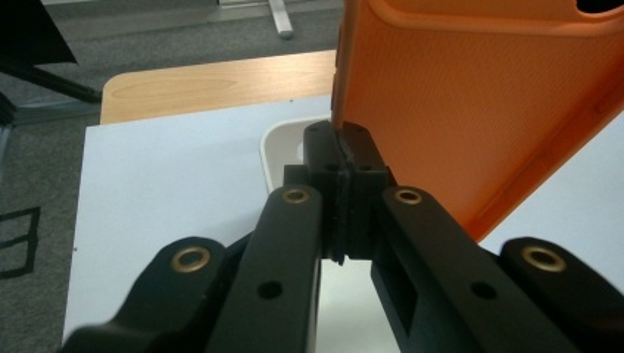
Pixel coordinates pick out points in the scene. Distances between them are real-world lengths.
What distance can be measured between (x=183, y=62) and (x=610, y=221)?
1362 mm

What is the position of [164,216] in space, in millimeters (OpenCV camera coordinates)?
(-120, 34, 259)

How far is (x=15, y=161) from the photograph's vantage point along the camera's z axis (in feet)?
3.307

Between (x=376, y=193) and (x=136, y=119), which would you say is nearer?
(x=376, y=193)

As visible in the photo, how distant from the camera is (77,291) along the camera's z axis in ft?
0.749

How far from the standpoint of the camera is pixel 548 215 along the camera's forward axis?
0.293m

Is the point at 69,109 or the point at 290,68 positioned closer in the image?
the point at 290,68

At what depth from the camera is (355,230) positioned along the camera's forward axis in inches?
3.48

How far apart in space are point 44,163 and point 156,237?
1056 millimetres

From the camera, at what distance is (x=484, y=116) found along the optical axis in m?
0.129

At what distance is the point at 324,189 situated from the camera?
8.9cm

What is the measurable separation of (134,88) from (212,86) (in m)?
0.087

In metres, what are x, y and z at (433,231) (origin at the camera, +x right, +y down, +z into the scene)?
(0.026, 0.012, 0.067)

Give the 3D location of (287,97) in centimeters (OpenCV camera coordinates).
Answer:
(-2.6, -9.1, 36.9)

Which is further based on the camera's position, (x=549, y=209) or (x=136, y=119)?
(x=136, y=119)

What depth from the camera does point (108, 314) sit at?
0.220 meters

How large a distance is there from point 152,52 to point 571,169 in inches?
56.31

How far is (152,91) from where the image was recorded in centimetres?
36.1

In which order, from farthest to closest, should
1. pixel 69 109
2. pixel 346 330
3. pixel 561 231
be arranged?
1. pixel 69 109
2. pixel 561 231
3. pixel 346 330

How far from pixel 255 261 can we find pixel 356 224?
0.037 metres

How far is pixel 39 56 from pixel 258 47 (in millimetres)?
751

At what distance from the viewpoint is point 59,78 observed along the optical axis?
104.7 centimetres

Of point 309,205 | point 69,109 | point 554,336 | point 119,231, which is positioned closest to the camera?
point 554,336
